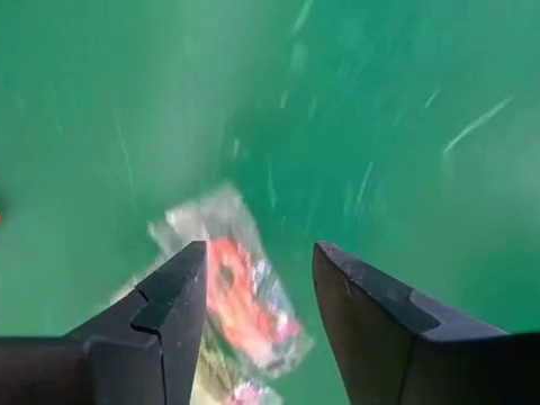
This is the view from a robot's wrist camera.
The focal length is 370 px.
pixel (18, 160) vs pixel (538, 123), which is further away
Pixel (538, 123) is the farther one.

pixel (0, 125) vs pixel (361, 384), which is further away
Pixel (0, 125) is the farther one.

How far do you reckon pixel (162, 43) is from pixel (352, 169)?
They're about 9.1 centimetres apart.

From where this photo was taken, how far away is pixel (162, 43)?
Roughly 14.0 centimetres from the viewpoint.

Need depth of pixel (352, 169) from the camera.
15.4 centimetres, roughly.

